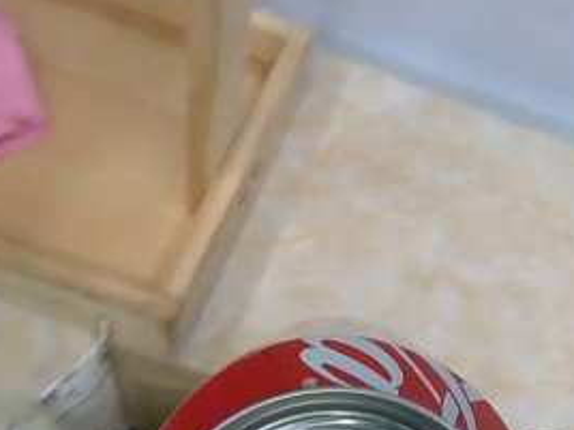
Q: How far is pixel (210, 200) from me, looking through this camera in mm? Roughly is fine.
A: 502 mm
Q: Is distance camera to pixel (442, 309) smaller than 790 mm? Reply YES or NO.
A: YES
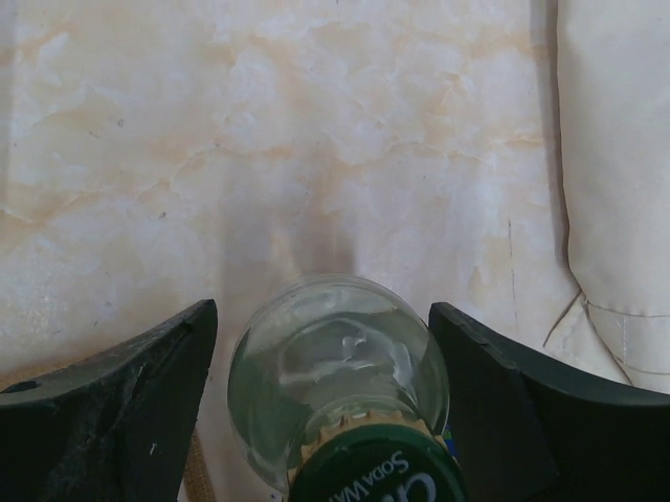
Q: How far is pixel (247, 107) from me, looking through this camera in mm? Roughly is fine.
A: 217 mm
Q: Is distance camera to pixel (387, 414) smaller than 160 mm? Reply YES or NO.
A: YES
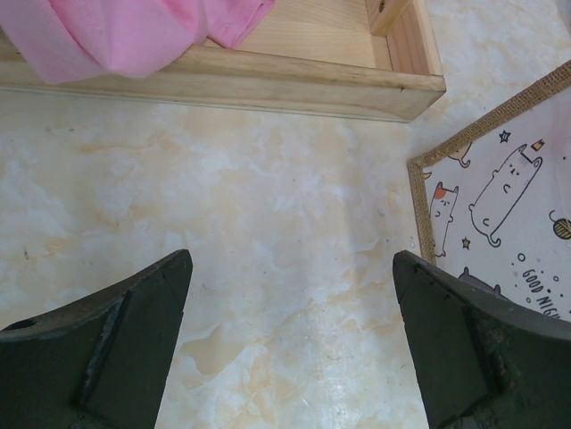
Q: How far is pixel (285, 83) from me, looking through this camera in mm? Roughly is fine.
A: 268 mm
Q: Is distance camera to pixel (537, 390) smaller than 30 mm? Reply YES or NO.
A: NO
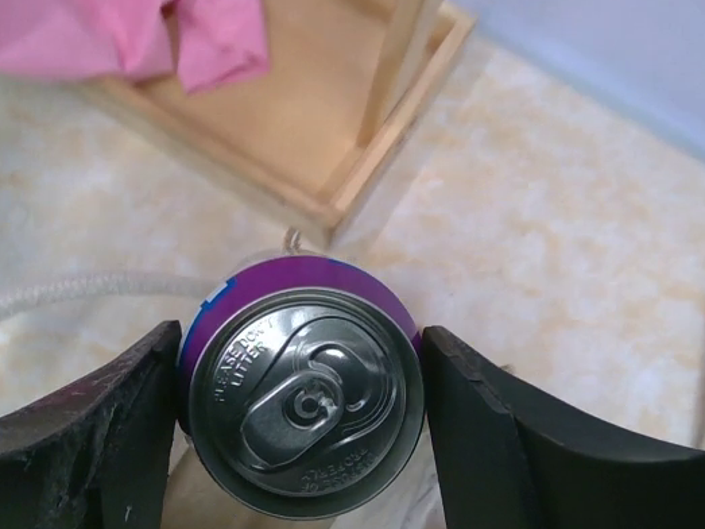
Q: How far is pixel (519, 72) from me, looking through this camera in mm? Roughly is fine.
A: 512 mm
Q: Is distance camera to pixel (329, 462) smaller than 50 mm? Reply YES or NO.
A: NO
